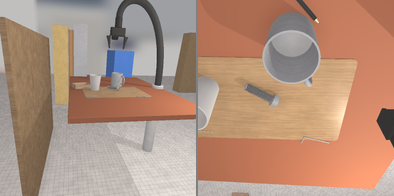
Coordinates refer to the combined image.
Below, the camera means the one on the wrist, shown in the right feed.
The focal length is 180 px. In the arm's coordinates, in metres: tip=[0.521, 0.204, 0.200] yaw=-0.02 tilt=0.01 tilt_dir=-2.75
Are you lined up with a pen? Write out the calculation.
Pen: at (308, 10)
Going straight down, the gripper lands at: (290, 3)
Offset right in the picture ≈ 0.032 m
Offset up in the picture ≈ -0.009 m
Picture right, in the arm's axes = (cos(yaw), sin(yaw)) = (cos(-0.02), sin(-0.02)) = (1.000, -0.020)
Picture up, in the arm's axes = (-sin(yaw), cos(yaw)) = (0.020, 1.000)
Move = offset right × picture right + offset up × picture up = 0.032 × (1.000, -0.020) + (-0.009) × (0.020, 1.000) = (0.032, -0.010) m
Target = tip + move = (0.521, 0.204) + (0.032, -0.010) = (0.553, 0.194) m
Length of the move = √(0.032² + (-0.010)²) = 0.034 m
Lined up (within 0.02 m)? 0.034 ≥ 0.02, so no
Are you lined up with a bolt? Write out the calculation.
Bolt: at (263, 94)
Going straight down, the gripper lands at: (290, 3)
Offset right in the picture ≈ -0.055 m
Offset up in the picture ≈ -0.193 m
Picture right, in the arm's axes = (cos(yaw), sin(yaw)) = (cos(-0.02), sin(-0.02)) = (1.000, -0.020)
Picture up, in the arm's axes = (-sin(yaw), cos(yaw)) = (0.020, 1.000)
Move = offset right × picture right + offset up × picture up = -0.055 × (1.000, -0.020) + (-0.193) × (0.020, 1.000) = (-0.059, -0.192) m
Target = tip + move = (0.521, 0.204) + (-0.059, -0.192) = (0.462, 0.012) m
Length of the move = √((-0.059)² + (-0.192)²) = 0.201 m
Lined up (within 0.02 m)? 0.201 ≥ 0.02, so no
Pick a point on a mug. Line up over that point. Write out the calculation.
Mug: at (292, 49)
Going straight down, the gripper lands at: (290, 3)
Offset right in the picture ≈ 0.007 m
Offset up in the picture ≈ -0.086 m
Picture right, in the arm's axes = (cos(yaw), sin(yaw)) = (cos(-0.02), sin(-0.02)) = (1.000, -0.020)
Picture up, in the arm's axes = (-sin(yaw), cos(yaw)) = (0.020, 1.000)
Move = offset right × picture right + offset up × picture up = 0.007 × (1.000, -0.020) + (-0.086) × (0.020, 1.000) = (0.005, -0.086) m
Target = tip + move = (0.521, 0.204) + (0.005, -0.086) = (0.526, 0.118) m
Length of the move = √(0.005² + (-0.086)²) = 0.086 m
Already lined up (within 0.02 m)? 0.086 ≥ 0.02, so no
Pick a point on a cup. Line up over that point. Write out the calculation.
Cup: at (200, 98)
Going straight down, the gripper lands at: (290, 3)
Offset right in the picture ≈ -0.171 m
Offset up in the picture ≈ -0.161 m
Picture right, in the arm's axes = (cos(yaw), sin(yaw)) = (cos(-0.02), sin(-0.02)) = (1.000, -0.020)
Picture up, in the arm's axes = (-sin(yaw), cos(yaw)) = (0.020, 1.000)
Move = offset right × picture right + offset up × picture up = -0.171 × (1.000, -0.020) + (-0.161) × (0.020, 1.000) = (-0.174, -0.158) m
Target = tip + move = (0.521, 0.204) + (-0.174, -0.158) = (0.347, 0.046) m
Length of the move = √((-0.174)² + (-0.158)²) = 0.235 m
Already lined up (within 0.02 m)? 0.235 ≥ 0.02, so no
